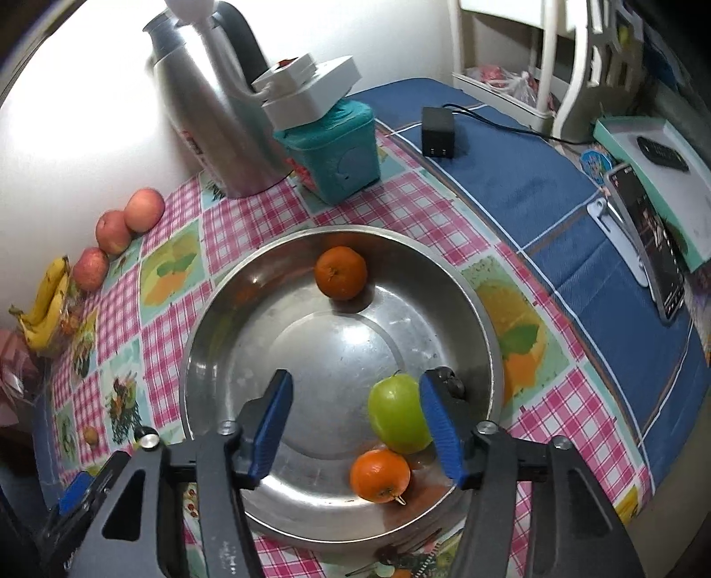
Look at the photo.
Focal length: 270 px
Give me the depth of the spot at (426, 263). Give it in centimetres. 18.6 cm.
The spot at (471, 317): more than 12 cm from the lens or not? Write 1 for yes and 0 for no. 1
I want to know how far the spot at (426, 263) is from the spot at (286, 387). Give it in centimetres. 13.0 cm.
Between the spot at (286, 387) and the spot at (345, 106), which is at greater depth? The spot at (345, 106).
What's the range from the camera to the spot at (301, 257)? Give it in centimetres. 22.2 cm.
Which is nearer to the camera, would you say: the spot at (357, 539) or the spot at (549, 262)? The spot at (357, 539).
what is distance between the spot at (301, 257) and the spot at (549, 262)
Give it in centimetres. 21.8 cm.
